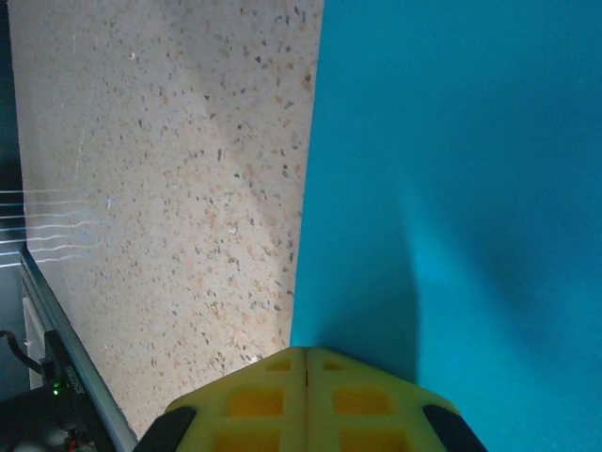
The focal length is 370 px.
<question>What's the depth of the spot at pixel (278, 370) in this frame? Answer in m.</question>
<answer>0.078</answer>
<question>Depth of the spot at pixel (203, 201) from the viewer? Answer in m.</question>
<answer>0.141</answer>
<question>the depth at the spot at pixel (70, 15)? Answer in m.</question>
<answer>0.244</answer>
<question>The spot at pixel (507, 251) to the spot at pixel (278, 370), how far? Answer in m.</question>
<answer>0.050</answer>
